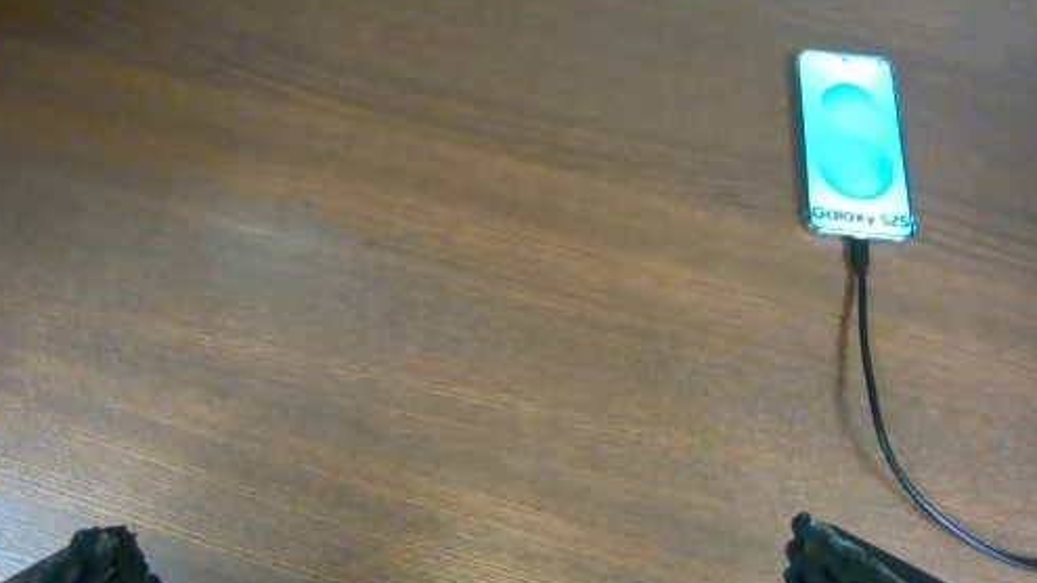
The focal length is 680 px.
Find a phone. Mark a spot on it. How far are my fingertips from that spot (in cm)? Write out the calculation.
Where the fingertips would meet: pixel (468, 562), depth ≈ 9.5 cm
Phone: pixel (857, 191), depth ≈ 45.3 cm
Ahead = object depth − fingertip depth = 45.3 − 9.5 = 35.8 cm
Right of the fingertips ≈ 25.8 cm
Down from the fingertips ≈ -12.1 cm
Straight-line distance = √(ahead² + right² + down²) = √(35.8² + 25.8² + (-12.1)²) = 45.8 cm
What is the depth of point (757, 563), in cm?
37.8
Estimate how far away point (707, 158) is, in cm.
46.4
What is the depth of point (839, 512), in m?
0.389
